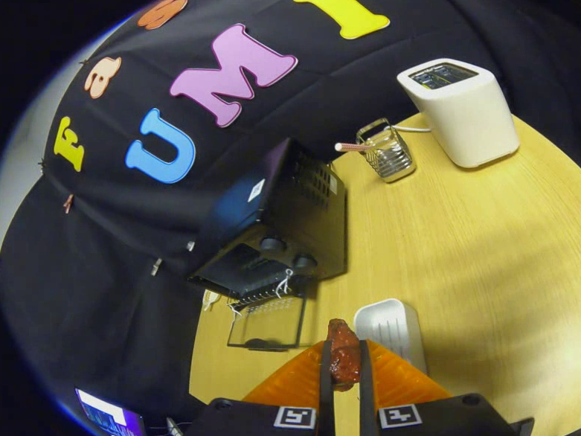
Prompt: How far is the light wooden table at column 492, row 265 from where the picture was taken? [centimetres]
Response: Its depth is about 21.5 centimetres.

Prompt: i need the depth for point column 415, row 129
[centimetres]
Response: 48.3 centimetres or so.

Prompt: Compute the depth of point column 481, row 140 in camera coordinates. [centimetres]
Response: Estimated at 24.9 centimetres.

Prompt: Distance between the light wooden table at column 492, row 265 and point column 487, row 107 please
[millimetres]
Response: About 239 millimetres.

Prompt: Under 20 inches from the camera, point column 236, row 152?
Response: No

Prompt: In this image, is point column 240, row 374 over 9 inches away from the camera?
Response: Yes

